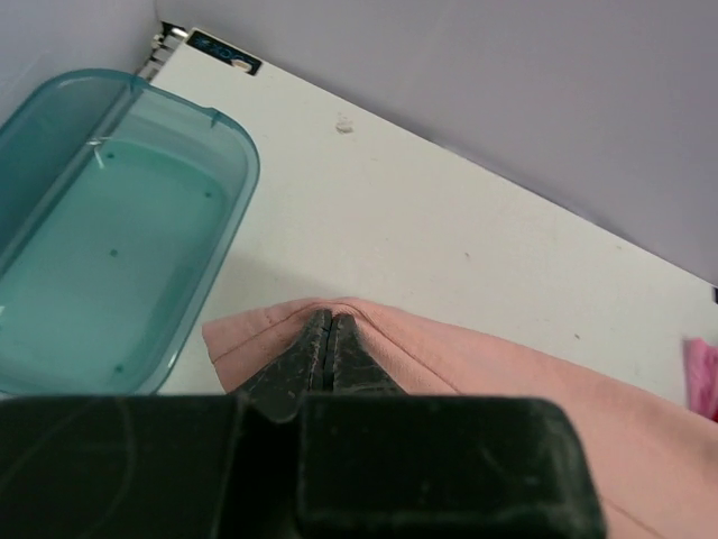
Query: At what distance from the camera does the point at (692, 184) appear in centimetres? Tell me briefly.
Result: Estimated at 63.2 cm.
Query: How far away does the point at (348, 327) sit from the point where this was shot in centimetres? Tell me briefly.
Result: 12.7 cm.
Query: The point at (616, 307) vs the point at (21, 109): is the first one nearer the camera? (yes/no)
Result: No
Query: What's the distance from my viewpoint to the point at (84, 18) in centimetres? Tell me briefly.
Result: 49.7 cm from the camera.
